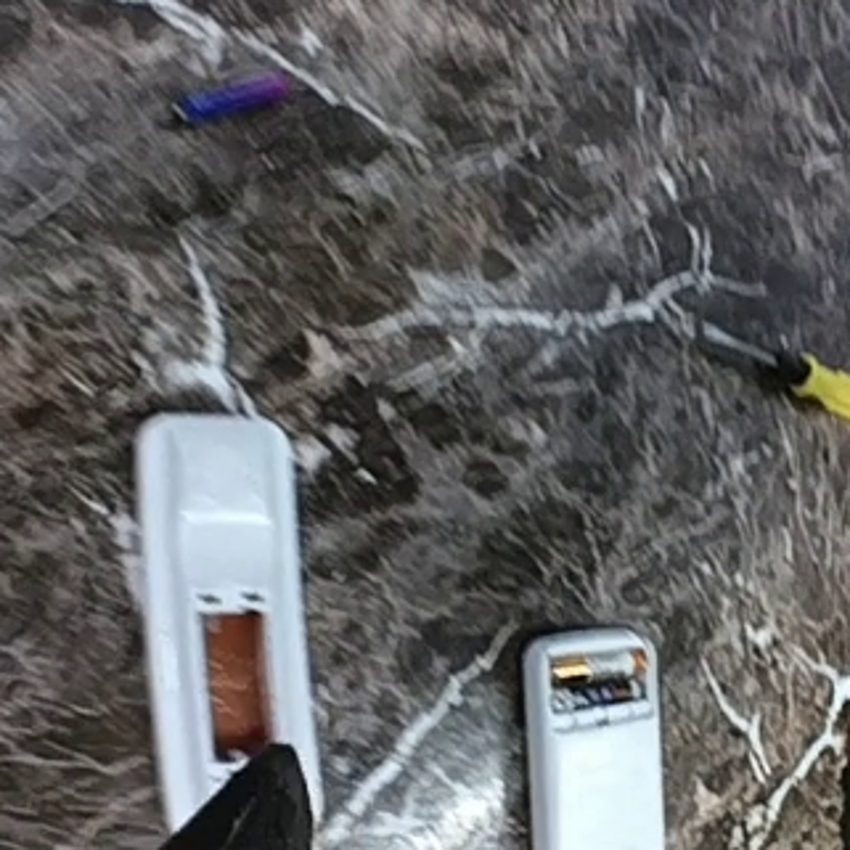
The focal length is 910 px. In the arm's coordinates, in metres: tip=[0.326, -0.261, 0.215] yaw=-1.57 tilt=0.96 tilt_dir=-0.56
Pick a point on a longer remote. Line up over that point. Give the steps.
Longer remote: at (223, 613)
Where the gripper would land: (192, 678)
Gap right in the image ≈ 0.009 m
Gap up in the image ≈ 0.020 m
Image right, in the arm's axes = (cos(yaw), sin(yaw)) = (cos(-1.57), sin(-1.57)) = (0.001, -1.000)
Image up, in the arm's axes = (-sin(yaw), cos(yaw)) = (1.000, 0.001)
Move = gap right · image right + gap up · image up = 0.009 · (0.001, -1.000) + 0.020 · (1.000, 0.001) = (0.020, -0.009) m
Target = tip + move = (0.326, -0.261) + (0.020, -0.009) = (0.346, -0.270) m
Distance to move = √(0.020² + (-0.009)²) = 0.022 m
Lined up before the move (within 0.02 m)? 0.022 ≥ 0.02, so no
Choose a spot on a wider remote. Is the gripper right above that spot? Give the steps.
Wider remote: at (594, 779)
Where the gripper would land: (192, 678)
Gap right in the image ≈ 0.147 m
Gap up in the image ≈ -0.039 m
Image right, in the arm's axes = (cos(yaw), sin(yaw)) = (cos(-1.57), sin(-1.57)) = (0.001, -1.000)
Image up, in the arm's axes = (-sin(yaw), cos(yaw)) = (1.000, 0.001)
Move = gap right · image right + gap up · image up = 0.147 · (0.001, -1.000) + (-0.039) · (1.000, 0.001) = (-0.039, -0.147) m
Target = tip + move = (0.326, -0.261) + (-0.039, -0.147) = (0.287, -0.408) m
Distance to move = √((-0.039)² + (-0.147)²) = 0.152 m
Lined up (within 0.02 m)? 0.152 ≥ 0.02, so no
